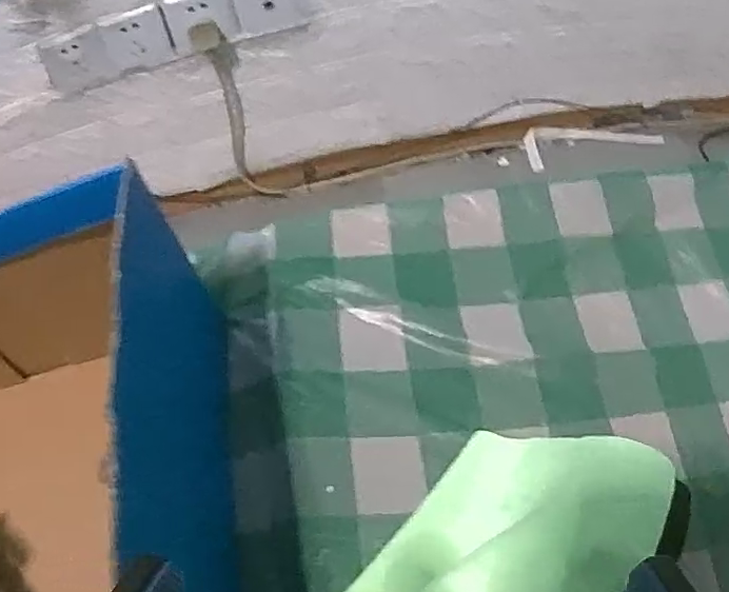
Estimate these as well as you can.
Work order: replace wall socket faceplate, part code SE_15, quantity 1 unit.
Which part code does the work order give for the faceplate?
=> The work order gives the part code SE_15.
Between the spot at (x=5, y=109) and the cardboard box at (x=164, y=435), what's closest to the camera?
=> The cardboard box at (x=164, y=435).
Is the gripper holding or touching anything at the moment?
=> A light green sheet of material lies between the gripper's spread jaws, but it isn't clear whether they are touching it.
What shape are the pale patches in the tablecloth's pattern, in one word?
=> Square
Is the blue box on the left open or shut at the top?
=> The blue box is open, with its brown inside showing.
